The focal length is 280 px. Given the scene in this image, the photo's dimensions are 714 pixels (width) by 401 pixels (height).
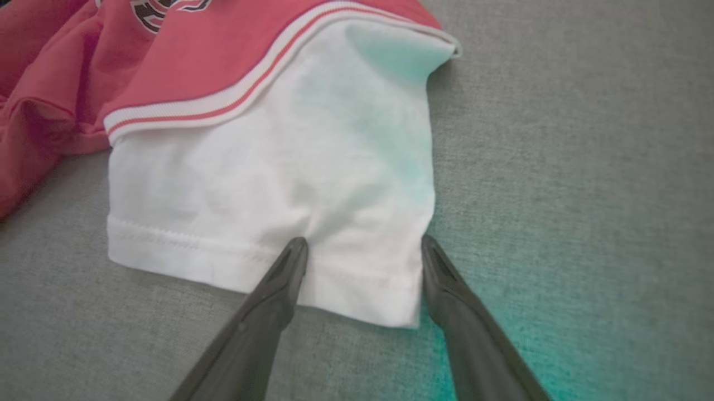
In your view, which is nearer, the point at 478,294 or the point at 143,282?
the point at 478,294

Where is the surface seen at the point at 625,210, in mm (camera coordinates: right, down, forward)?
(92, -4, 91)

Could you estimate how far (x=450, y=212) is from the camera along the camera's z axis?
10.1 cm

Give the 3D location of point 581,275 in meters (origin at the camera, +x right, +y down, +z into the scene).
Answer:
(0.073, 0.017, 0.087)

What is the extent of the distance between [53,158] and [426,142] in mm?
191

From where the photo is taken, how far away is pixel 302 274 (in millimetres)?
97

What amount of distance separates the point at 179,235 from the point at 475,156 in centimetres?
12.2

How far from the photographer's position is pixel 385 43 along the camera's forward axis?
101 millimetres

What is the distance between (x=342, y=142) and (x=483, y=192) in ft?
0.185

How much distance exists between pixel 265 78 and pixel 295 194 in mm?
56

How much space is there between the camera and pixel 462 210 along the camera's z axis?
0.328 feet

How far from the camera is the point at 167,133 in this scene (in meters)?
0.116

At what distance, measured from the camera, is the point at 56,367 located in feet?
0.368

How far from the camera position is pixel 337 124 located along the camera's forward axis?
0.347 ft

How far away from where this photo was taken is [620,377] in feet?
0.253

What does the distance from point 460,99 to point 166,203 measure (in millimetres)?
131

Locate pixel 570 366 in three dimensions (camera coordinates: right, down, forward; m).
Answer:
(0.064, 0.043, 0.080)

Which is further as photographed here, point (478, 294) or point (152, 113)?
point (152, 113)

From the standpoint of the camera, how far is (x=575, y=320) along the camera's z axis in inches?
3.29

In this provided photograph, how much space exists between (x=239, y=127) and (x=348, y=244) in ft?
0.240
